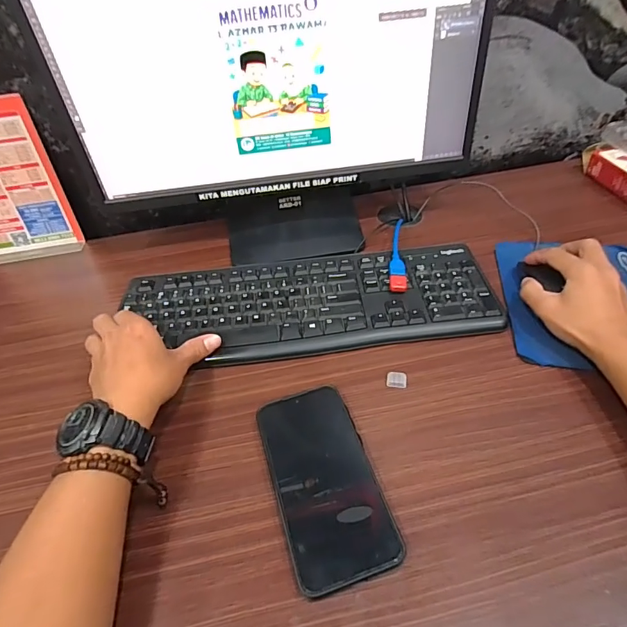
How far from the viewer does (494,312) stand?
457mm

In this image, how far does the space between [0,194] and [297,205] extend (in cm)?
42.3

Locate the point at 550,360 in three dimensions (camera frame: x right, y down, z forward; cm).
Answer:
(23.5, 4.7, 42.4)

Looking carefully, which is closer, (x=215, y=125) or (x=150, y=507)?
(x=150, y=507)

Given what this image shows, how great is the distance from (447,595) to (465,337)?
236 mm

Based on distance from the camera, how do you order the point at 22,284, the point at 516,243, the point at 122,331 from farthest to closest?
the point at 22,284 > the point at 516,243 > the point at 122,331

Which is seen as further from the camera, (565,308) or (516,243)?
(516,243)

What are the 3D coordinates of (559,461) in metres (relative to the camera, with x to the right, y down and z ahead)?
(0.204, 0.122, 0.356)

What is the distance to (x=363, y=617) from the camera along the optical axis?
0.289m

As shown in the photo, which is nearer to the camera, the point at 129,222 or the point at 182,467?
the point at 182,467

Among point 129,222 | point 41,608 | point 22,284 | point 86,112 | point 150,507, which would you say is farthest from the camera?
point 129,222

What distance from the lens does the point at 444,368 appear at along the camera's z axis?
0.429m

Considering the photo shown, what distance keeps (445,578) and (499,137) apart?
0.677 m

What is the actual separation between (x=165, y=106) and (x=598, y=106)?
2.278 feet

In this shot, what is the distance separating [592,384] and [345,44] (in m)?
0.438

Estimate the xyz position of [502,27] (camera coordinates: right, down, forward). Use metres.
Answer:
(0.269, -0.409, 0.599)

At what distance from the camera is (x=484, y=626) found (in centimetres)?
28.1

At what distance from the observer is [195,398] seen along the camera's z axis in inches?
16.90

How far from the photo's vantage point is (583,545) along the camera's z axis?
31.0 cm

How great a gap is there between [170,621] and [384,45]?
22.65 inches

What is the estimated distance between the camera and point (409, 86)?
51.2 cm

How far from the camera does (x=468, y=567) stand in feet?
0.999

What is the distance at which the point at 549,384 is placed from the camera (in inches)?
16.09
